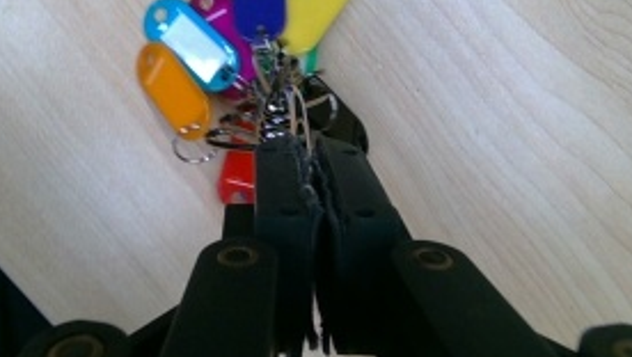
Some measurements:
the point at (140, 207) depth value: 21.5 centimetres.
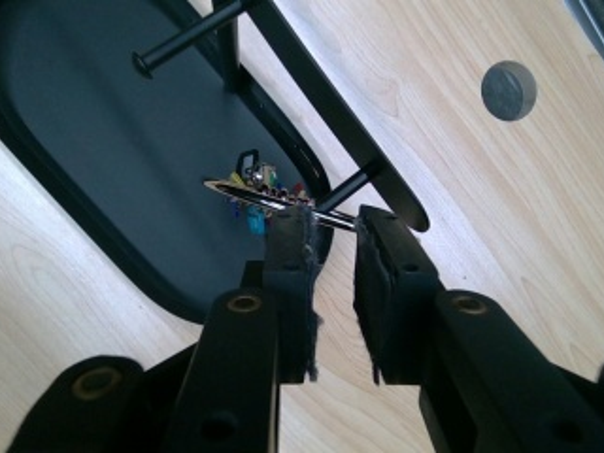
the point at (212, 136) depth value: 30.9 centimetres.
